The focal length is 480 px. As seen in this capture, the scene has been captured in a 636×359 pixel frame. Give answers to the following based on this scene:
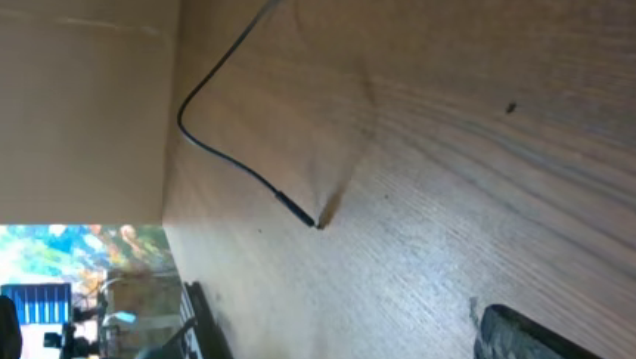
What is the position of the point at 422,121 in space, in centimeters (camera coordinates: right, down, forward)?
(5.4, -3.0, 25.8)

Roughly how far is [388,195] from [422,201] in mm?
29

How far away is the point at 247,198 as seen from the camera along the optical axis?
0.505 m

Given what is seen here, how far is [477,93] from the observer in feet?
0.740

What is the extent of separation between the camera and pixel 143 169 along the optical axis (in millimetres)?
961

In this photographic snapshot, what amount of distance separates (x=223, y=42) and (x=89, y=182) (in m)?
0.509

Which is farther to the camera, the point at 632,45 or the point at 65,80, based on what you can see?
the point at 65,80

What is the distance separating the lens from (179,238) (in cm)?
81.7

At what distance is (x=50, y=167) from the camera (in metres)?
0.882

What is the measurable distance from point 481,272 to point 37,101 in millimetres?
874

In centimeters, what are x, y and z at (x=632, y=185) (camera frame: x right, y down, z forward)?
(10.0, 0.1, 16.9)

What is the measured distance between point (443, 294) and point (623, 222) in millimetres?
93

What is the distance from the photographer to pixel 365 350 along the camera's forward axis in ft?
0.995

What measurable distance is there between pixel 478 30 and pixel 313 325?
0.238 metres

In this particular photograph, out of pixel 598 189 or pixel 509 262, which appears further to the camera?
pixel 509 262

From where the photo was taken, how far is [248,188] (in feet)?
1.643

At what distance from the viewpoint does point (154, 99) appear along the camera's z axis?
924 mm

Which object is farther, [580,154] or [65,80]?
[65,80]

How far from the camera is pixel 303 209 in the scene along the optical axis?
383mm

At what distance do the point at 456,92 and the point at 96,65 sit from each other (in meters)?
0.809

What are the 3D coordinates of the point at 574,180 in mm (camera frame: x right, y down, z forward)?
(91, 0, 185)

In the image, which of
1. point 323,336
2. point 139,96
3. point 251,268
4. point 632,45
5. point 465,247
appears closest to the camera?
point 632,45

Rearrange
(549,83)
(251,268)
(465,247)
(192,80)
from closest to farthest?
(549,83) → (465,247) → (251,268) → (192,80)
